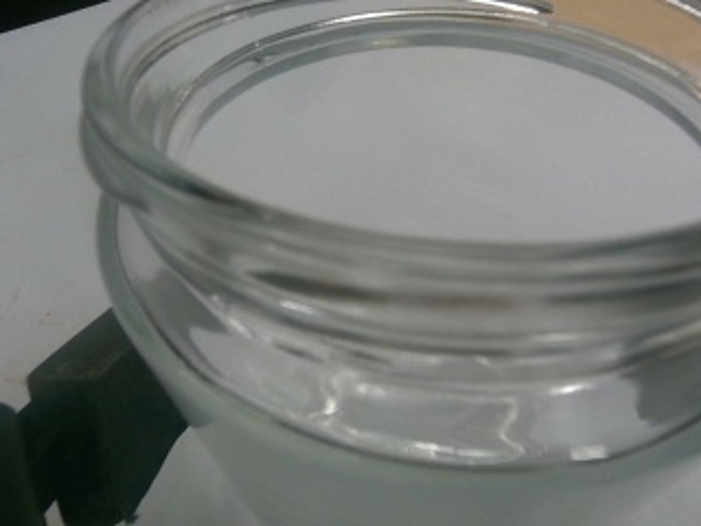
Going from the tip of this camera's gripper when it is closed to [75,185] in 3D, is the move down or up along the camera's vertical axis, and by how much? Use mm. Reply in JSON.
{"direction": "up", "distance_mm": 43}

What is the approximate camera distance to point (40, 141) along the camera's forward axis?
25.3 cm

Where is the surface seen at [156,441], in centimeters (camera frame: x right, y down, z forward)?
(-3.0, 2.8, 7.6)

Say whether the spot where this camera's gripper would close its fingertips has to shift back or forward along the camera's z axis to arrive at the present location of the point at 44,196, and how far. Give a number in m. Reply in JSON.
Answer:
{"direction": "forward", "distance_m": 0.112}

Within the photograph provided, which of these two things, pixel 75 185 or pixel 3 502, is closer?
pixel 3 502

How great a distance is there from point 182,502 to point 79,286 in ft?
0.33

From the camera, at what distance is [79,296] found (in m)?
0.18

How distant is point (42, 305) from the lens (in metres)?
0.18

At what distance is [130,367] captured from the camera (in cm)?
6.8

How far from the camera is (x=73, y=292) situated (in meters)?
0.18

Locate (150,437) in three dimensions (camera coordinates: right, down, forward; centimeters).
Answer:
(-3.0, 2.7, 7.4)

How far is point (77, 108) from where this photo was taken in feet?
0.89

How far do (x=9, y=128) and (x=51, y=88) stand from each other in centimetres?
4.0

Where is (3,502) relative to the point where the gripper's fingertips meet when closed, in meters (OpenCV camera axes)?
(-0.051, 0.019, -0.060)

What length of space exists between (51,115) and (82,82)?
0.102ft

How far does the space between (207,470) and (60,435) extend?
0.247ft

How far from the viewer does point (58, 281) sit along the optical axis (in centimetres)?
18.9

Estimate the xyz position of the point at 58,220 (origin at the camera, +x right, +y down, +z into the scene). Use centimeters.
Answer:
(-12.6, -1.9, 21.2)

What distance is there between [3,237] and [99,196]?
0.04m

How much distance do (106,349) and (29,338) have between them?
13.2cm

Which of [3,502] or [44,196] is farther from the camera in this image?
[44,196]

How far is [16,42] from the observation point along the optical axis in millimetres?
327

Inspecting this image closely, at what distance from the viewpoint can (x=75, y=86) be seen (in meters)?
0.29
